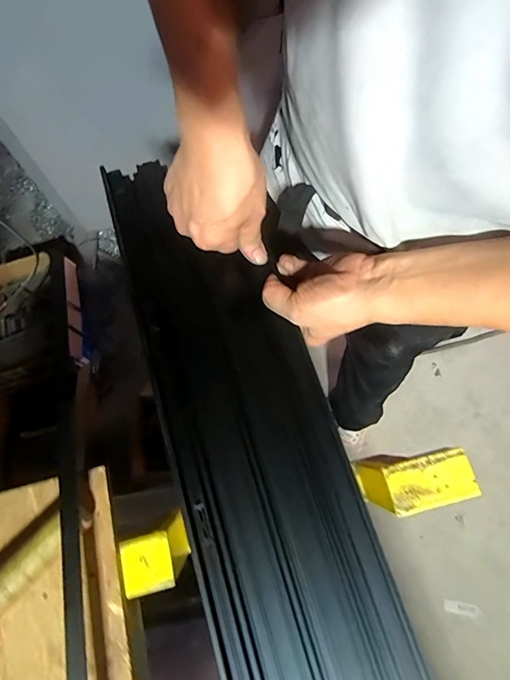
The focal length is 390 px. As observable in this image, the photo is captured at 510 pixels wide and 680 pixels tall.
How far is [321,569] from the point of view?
13.68 inches

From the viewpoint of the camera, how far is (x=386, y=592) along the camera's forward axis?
1.083 feet

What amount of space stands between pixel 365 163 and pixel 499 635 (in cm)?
154.2

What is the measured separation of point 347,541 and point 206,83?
385 mm

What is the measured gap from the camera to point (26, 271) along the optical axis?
127.3 centimetres

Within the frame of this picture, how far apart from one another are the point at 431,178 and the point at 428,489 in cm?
27.7

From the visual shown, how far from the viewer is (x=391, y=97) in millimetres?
238

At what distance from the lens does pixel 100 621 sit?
1.112 ft

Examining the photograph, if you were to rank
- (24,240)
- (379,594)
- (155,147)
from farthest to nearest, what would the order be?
1. (24,240)
2. (155,147)
3. (379,594)

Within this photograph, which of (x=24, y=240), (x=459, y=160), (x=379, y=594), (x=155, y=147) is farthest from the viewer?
(x=24, y=240)

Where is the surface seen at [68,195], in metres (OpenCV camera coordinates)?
(-0.471, -0.367, 0.960)

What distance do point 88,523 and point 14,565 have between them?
2.32 inches

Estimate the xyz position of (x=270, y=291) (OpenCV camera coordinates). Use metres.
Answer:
(0.014, -0.048, 0.373)

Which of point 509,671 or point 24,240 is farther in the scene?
point 24,240

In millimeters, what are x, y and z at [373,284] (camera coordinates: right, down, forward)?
(101, -49, 336)

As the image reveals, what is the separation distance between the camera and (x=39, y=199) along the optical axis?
1540 mm

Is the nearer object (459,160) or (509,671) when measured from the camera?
(459,160)

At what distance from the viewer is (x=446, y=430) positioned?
129.5 cm

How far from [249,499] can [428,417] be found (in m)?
1.091

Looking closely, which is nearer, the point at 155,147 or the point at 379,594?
the point at 379,594

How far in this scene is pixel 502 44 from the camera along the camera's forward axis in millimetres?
187

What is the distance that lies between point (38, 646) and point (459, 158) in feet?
1.622

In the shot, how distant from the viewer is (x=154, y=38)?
0.826 metres
